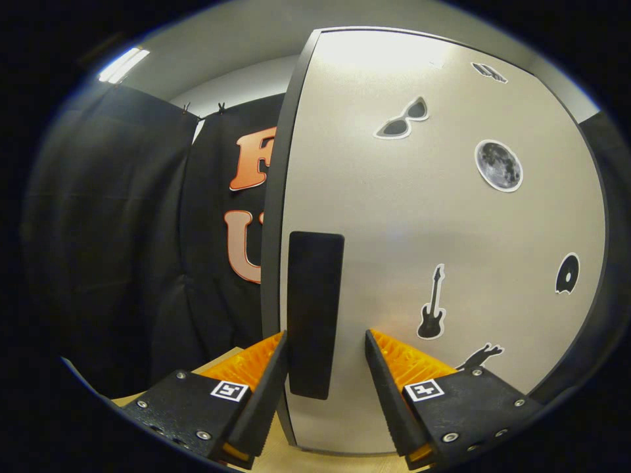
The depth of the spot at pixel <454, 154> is 122 mm.
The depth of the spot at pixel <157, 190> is 782 mm.
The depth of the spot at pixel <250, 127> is 798 mm.
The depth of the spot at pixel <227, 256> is 817 mm.
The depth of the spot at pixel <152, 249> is 771 mm.
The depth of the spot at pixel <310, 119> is 159 mm.
